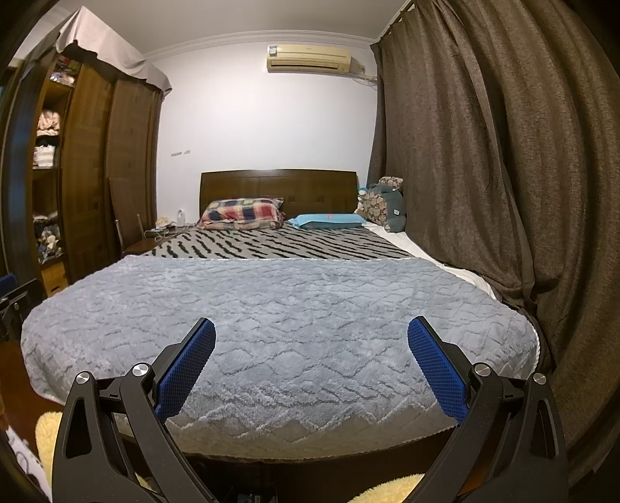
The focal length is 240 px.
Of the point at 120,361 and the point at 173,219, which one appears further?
the point at 173,219

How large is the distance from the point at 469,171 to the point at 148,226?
8.638 ft

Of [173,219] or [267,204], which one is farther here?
[173,219]

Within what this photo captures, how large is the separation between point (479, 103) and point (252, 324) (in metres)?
1.321

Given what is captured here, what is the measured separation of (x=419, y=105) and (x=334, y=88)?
1107 millimetres

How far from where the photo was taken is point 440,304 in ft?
1.935

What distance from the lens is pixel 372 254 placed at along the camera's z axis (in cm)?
117.7

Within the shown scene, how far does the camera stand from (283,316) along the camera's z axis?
544mm

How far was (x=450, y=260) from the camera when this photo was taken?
3.384ft

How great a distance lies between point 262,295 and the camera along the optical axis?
0.654 meters

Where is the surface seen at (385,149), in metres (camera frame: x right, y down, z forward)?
(0.729, -1.013, 2.062)

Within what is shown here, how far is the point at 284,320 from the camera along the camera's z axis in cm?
52.6

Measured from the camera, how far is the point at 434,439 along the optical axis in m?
0.313

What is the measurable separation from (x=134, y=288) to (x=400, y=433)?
32.75 inches

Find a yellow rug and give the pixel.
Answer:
[47, 433]

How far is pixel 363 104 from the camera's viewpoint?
2024 mm

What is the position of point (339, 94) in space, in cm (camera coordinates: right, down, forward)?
(29.6, -160.0, 198.5)

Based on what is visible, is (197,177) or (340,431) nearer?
(340,431)
